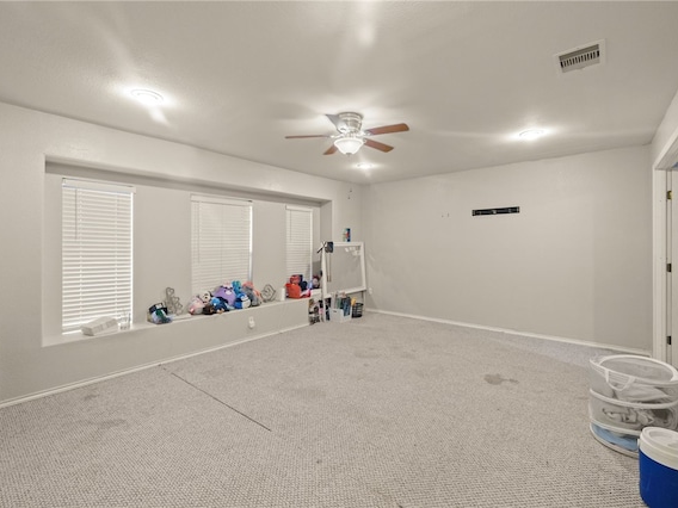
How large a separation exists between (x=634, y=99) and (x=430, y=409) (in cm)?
310

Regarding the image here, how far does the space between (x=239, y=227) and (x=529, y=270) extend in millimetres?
4329

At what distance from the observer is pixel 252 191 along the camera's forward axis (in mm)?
5251

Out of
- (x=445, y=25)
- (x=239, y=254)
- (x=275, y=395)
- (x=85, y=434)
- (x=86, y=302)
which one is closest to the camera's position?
(x=445, y=25)

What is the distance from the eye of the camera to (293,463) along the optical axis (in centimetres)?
212

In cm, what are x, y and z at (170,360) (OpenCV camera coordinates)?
(-194, 123, 401)

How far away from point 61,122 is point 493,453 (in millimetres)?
4462

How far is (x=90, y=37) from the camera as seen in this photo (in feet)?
6.77

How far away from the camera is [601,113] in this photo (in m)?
3.15

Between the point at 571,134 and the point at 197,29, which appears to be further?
the point at 571,134

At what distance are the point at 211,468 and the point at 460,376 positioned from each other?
243 cm

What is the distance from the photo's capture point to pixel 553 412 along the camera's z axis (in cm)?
271

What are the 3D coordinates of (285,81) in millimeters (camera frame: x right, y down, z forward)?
(-391, -1271, 2552)

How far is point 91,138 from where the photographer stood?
342 centimetres

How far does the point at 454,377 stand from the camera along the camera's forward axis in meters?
3.45

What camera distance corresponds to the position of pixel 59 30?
200 cm

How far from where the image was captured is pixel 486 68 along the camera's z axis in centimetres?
236

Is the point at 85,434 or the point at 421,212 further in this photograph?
the point at 421,212

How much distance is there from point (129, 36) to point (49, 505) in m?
2.59

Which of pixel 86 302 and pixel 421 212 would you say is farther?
pixel 421 212

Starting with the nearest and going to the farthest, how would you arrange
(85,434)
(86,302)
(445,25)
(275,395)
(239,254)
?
1. (445,25)
2. (85,434)
3. (275,395)
4. (86,302)
5. (239,254)

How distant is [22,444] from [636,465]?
3950 mm

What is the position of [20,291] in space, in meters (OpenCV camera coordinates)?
(-2.75, 0.33, 3.04)
